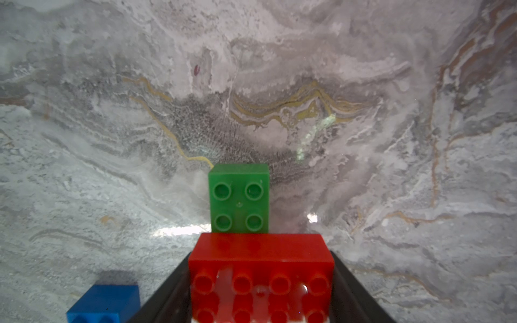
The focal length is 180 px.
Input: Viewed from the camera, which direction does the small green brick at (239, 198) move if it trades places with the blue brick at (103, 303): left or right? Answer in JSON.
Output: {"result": "left"}
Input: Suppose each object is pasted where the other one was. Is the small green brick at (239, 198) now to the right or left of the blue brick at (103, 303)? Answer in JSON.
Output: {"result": "left"}
